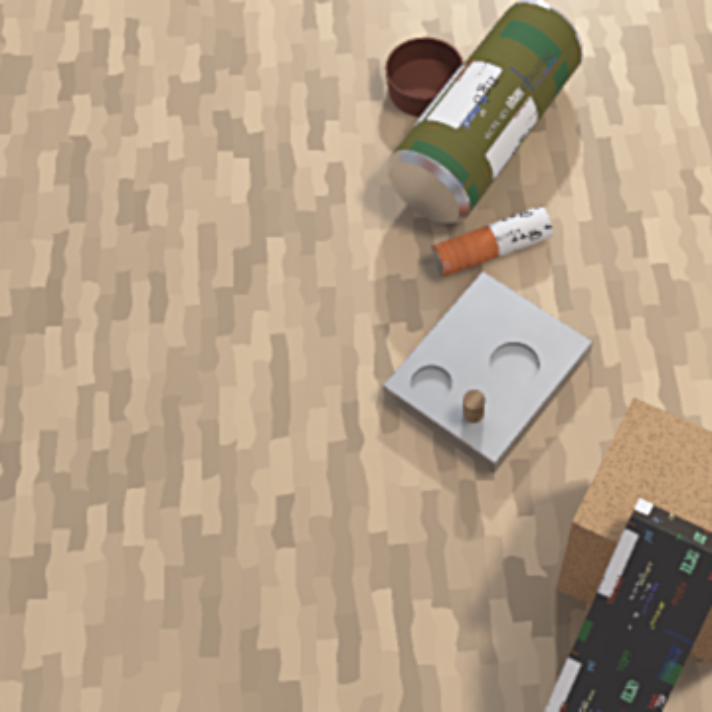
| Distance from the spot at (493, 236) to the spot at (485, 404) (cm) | 10 |
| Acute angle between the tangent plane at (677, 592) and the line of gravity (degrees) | 49 |
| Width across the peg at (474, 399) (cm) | 1 |
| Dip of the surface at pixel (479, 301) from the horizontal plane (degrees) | 0 |
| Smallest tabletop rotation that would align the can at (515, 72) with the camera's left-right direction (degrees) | 56 |
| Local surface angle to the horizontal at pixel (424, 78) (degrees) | 0 |
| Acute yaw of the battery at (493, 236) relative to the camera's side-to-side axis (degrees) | 21 |
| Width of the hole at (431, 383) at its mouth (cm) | 2 |
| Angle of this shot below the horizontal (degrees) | 62 |
